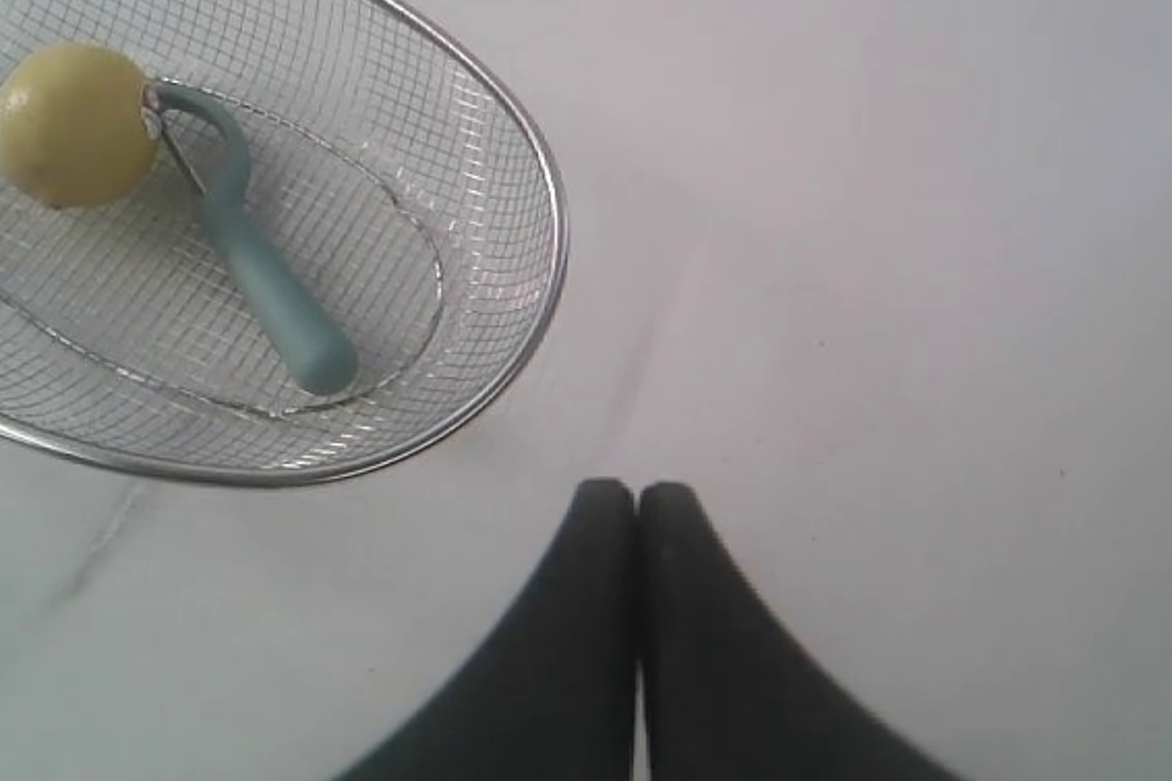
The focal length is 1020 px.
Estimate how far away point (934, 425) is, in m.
0.444
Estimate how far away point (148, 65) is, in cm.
45.5
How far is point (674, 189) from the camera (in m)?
0.475
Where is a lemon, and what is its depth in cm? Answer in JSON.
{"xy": [71, 137], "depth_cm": 37.0}
